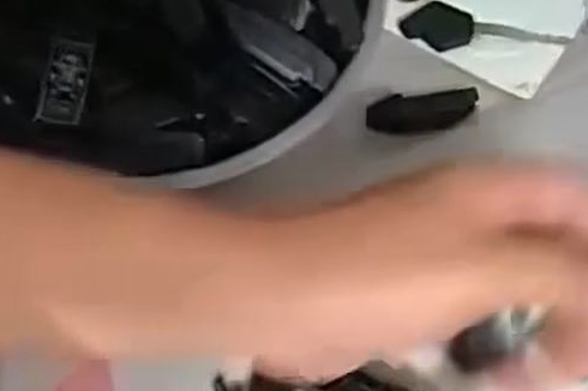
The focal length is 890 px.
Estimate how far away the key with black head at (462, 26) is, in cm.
44.2
